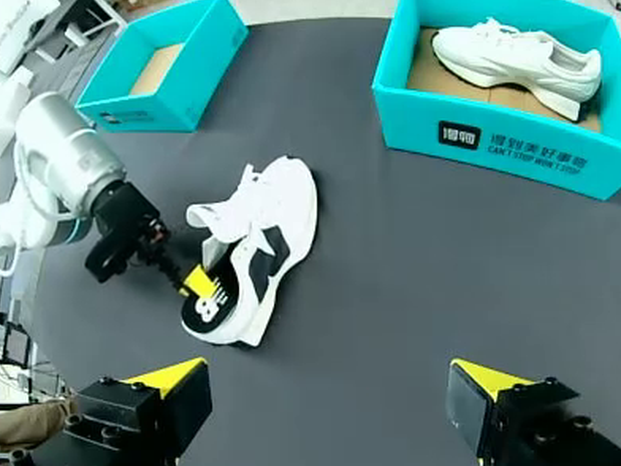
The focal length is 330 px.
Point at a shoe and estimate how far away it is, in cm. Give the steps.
Location: (262, 227)
Opposite edges: (201, 248), (306, 253)
Apparent span = √((306 − 201)² + (253 − 248)²) = 105 px
True span ≈ 14.8 cm
Distance = focal length × true span ÷ apparent span = 330 × 14.8 ÷ 105 = 46.5 cm
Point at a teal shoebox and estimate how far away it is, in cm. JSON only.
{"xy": [536, 146], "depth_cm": 35.1}
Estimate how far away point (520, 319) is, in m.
0.387
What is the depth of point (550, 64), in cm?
35.8
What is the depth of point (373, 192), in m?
0.485
